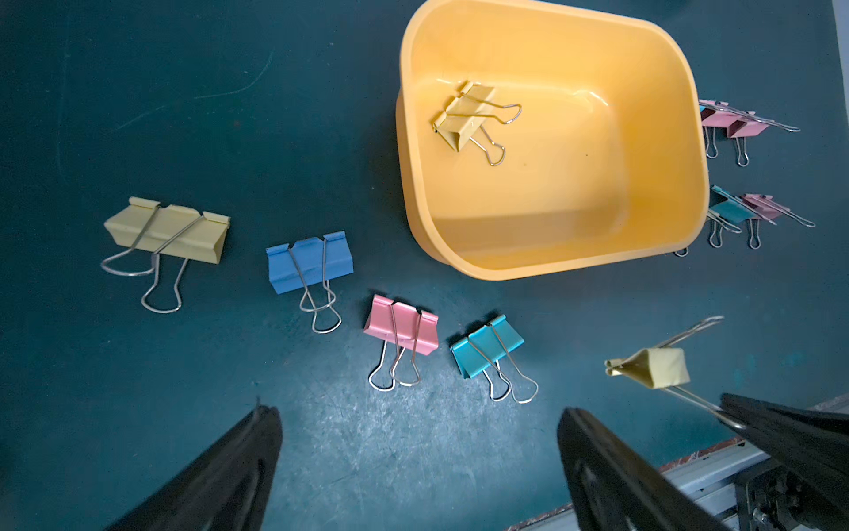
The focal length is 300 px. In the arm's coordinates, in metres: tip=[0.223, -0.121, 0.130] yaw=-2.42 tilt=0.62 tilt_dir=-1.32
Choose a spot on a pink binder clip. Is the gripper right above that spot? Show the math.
Pink binder clip: pixel (405, 327)
Spot straight below the gripper: (367, 346)
Gap right in the picture ≈ 0.025 m
Gap up in the picture ≈ 0.013 m
Picture right, in the arm's axes = (cos(yaw), sin(yaw)) = (cos(-2.42), sin(-2.42)) = (-0.751, -0.661)
Picture up, in the arm's axes = (-sin(yaw), cos(yaw)) = (0.661, -0.751)
Move = gap right · picture right + gap up · picture up = 0.025 · (-0.751, -0.661) + 0.013 · (0.661, -0.751) = (-0.010, -0.026) m
New position = tip + move = (0.223, -0.121) + (-0.010, -0.026) = (0.213, -0.147) m
Length of the move = √((-0.010)² + (-0.026)²) = 0.028 m
Lined up (within 0.02 m)? 0.028 ≥ 0.02, so no
